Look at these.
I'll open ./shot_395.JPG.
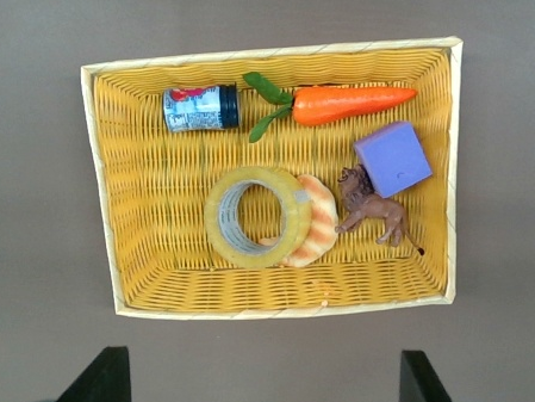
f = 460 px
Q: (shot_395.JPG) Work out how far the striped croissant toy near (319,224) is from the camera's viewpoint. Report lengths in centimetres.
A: ~52.7 centimeters
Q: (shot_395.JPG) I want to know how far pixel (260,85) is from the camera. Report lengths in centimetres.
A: ~50.3 centimeters
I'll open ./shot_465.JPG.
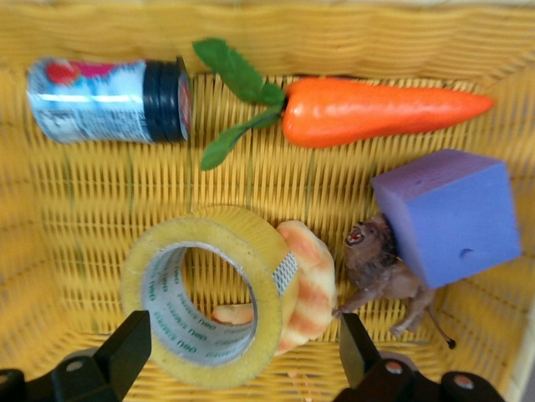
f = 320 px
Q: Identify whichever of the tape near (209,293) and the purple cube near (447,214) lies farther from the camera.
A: the tape
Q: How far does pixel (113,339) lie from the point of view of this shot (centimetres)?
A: ~12.2 centimeters
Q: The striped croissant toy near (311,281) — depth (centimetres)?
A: ~23.0 centimeters
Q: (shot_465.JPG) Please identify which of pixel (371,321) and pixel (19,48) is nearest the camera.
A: pixel (19,48)
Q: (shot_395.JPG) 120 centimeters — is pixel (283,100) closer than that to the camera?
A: yes
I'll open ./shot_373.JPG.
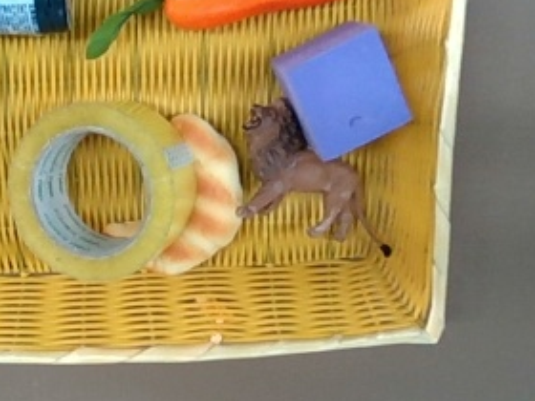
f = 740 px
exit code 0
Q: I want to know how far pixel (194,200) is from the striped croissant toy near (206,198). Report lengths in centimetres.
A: ~0.9 centimeters
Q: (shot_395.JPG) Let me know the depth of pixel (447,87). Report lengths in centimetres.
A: ~46.6 centimeters
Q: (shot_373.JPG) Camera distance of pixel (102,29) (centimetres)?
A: ~43.8 centimeters
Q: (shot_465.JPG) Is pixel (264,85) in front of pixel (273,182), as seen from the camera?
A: yes
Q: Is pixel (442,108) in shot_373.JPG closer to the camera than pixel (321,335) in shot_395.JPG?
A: yes
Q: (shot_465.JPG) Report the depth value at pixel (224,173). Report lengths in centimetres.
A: ~23.9 centimeters
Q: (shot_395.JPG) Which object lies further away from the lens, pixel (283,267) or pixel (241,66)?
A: pixel (283,267)
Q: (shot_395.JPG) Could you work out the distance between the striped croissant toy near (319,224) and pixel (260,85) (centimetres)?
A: ~16.9 centimeters
